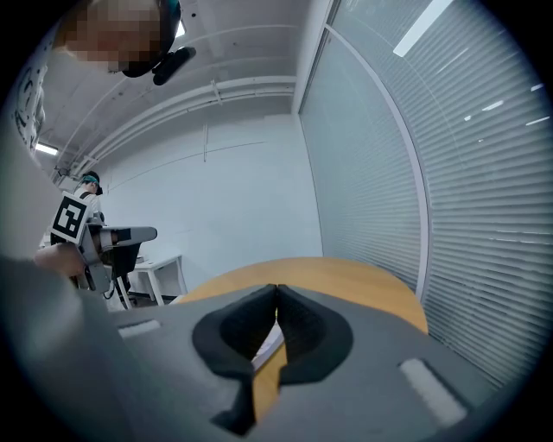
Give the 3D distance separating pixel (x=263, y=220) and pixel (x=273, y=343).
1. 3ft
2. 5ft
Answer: 2
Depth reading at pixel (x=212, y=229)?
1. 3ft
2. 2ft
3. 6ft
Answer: 3
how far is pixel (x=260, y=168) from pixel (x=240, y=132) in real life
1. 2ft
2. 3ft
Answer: 1
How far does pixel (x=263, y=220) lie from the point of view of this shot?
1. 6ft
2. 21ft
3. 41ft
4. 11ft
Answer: 1
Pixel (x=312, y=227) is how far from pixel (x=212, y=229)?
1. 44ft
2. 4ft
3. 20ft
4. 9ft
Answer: 2
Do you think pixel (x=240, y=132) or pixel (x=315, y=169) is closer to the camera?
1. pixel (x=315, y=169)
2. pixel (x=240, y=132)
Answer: 1
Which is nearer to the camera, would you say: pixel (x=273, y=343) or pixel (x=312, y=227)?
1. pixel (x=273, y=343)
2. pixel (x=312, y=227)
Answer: 1
